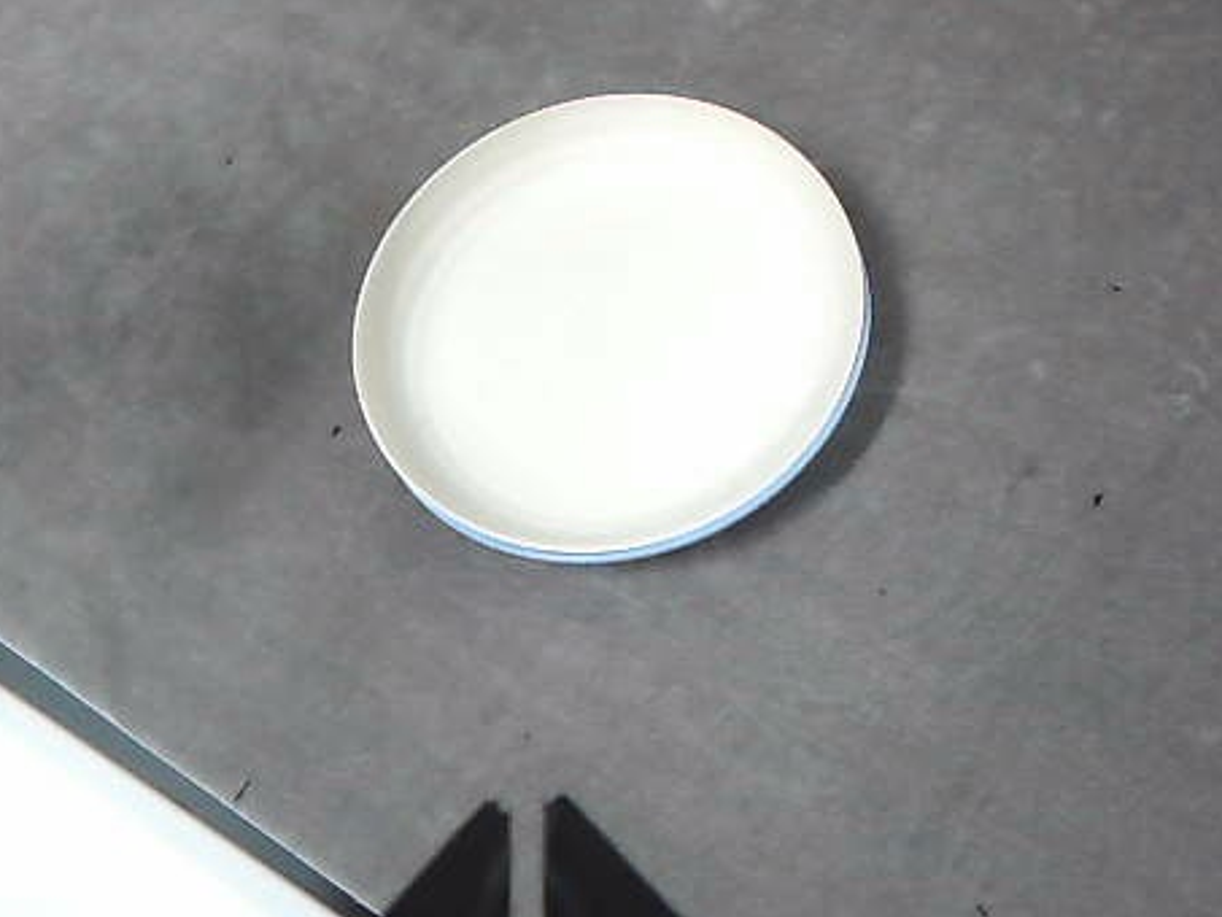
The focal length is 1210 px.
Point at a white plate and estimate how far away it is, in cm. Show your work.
Pixel: (616, 308)
Edges: (379, 443), (842, 212)
Apparent size = √((842 - 379)² + (443 - 212)²) = 517 px
Physical size ≈ 20.0 cm
Depth = focal length × physical size / apparent size = 1210 × 20.0 / 517 = 46.8 cm
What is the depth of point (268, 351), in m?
0.55
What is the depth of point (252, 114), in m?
0.61
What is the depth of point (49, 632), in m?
0.52
